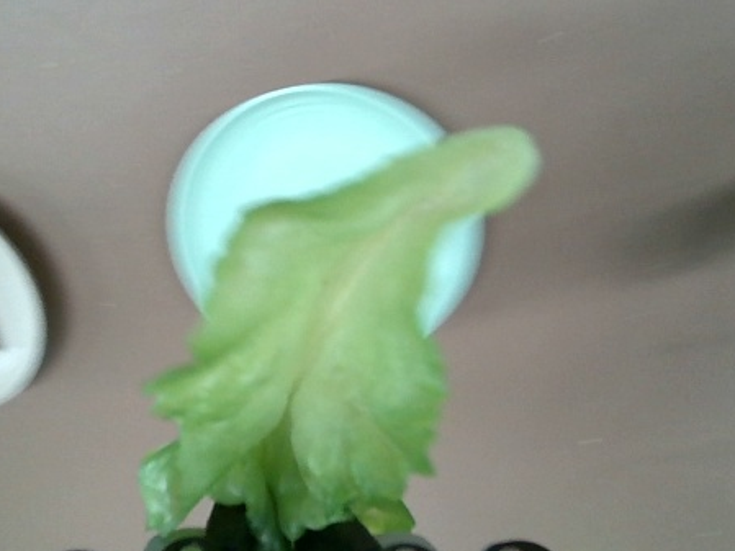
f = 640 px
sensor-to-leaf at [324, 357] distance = 12.5 centimeters
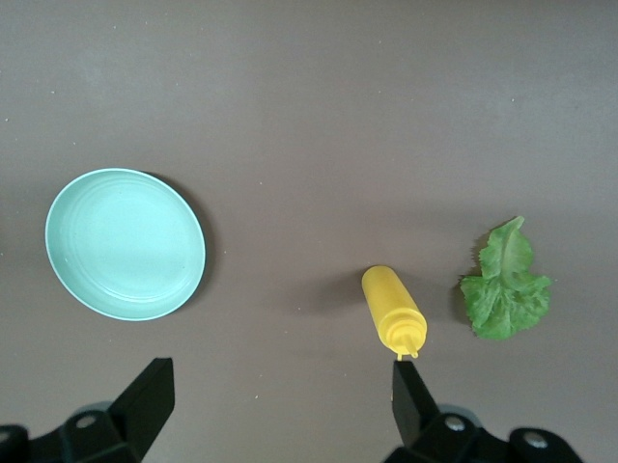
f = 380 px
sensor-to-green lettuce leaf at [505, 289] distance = 48.7 centimeters
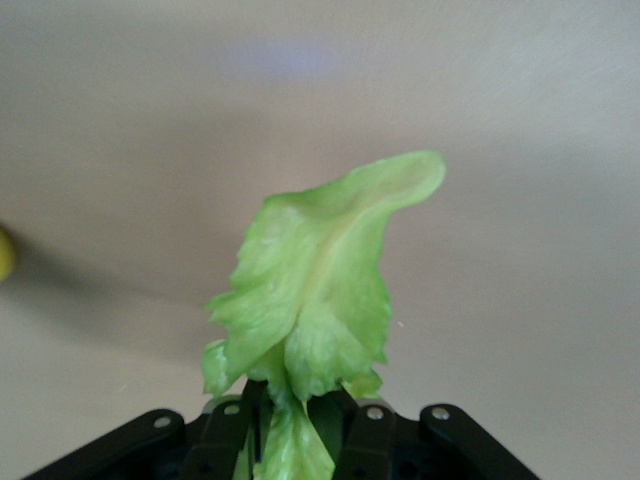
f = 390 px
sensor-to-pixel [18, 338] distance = 23.3 centimeters
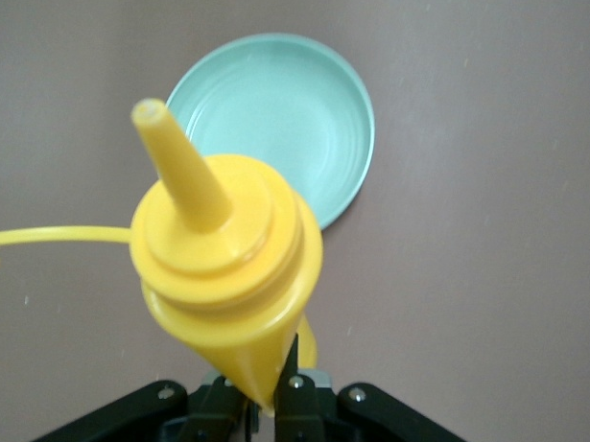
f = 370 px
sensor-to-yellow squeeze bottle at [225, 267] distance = 7.2 centimeters
